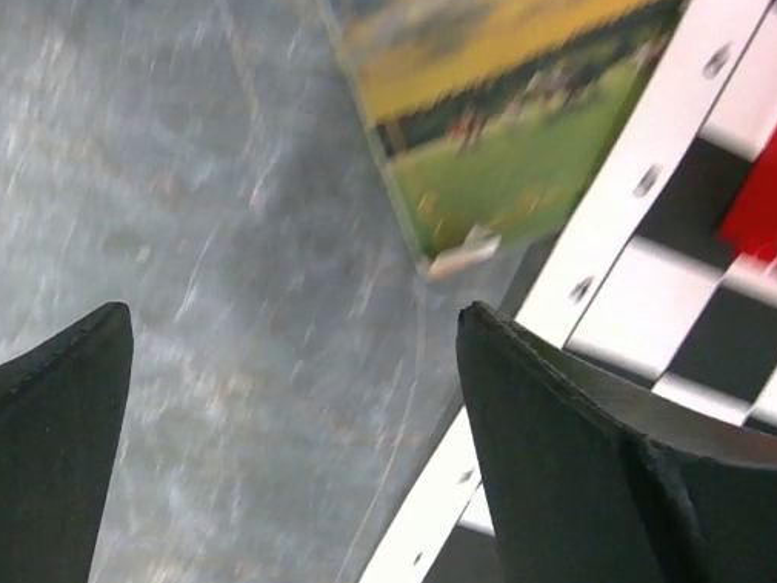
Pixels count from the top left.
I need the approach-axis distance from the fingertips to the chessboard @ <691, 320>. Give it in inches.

1.3 inches

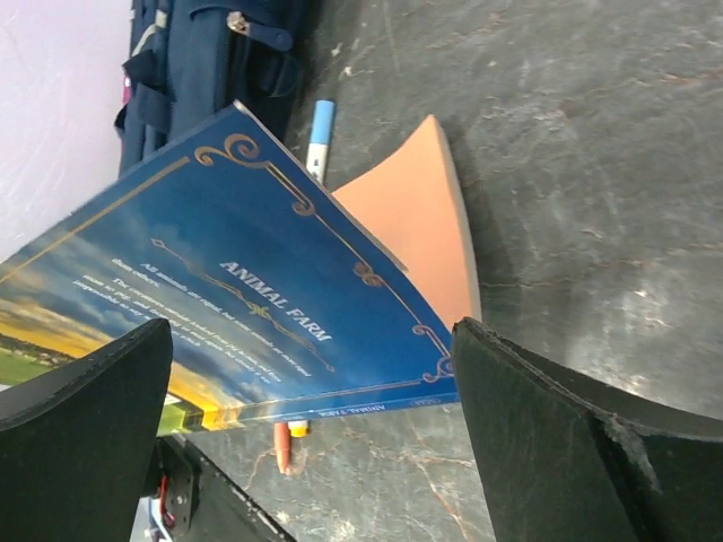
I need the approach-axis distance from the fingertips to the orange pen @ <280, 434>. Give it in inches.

2.0 inches

